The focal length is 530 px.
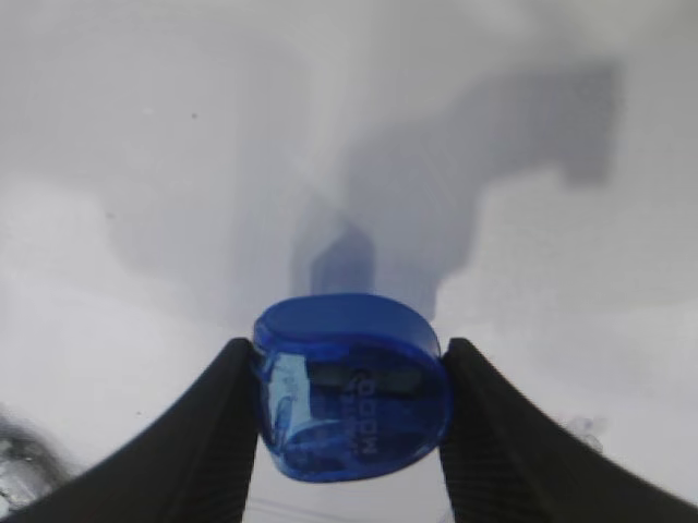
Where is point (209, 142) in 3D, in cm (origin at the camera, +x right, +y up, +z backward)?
(-3.2, 2.2, -12.2)

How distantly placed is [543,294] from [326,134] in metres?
0.068

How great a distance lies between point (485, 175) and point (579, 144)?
0.072ft

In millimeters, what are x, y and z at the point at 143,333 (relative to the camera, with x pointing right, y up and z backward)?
(-54, -25, -141)

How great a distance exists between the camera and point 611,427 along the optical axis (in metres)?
0.152

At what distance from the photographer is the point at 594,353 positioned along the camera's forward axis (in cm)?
14.3

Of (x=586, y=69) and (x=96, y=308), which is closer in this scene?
(x=586, y=69)

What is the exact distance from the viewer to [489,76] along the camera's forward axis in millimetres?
117

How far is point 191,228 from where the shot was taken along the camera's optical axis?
13.0cm

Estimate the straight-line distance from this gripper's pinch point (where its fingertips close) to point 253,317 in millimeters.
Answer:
31

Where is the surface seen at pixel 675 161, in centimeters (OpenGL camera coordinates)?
(7.5, 1.8, -12.5)

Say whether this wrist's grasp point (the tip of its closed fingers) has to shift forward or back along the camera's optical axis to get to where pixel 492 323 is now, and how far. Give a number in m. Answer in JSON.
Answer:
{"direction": "forward", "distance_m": 0.019}

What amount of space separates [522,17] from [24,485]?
176mm

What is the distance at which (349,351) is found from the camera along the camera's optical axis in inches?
3.87

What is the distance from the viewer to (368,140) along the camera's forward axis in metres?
0.122

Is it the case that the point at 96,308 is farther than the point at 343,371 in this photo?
Yes

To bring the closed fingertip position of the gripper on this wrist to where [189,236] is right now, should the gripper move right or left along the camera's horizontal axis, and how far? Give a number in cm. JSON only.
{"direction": "left", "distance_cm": 3.8}

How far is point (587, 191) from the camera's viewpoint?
12.7cm

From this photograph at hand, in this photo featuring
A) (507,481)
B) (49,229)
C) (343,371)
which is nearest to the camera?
(507,481)

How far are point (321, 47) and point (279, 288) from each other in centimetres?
5.9

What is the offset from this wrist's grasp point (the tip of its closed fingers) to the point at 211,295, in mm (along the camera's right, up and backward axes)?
(-35, 11, -16)

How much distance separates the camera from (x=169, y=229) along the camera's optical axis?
0.130 meters

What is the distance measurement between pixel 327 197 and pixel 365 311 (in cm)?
3.4

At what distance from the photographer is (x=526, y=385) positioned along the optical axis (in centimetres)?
14.7

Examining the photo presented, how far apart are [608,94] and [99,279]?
0.128 metres

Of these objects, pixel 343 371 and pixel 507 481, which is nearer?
pixel 507 481

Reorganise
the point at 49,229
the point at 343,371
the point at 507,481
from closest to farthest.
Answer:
the point at 507,481 → the point at 343,371 → the point at 49,229
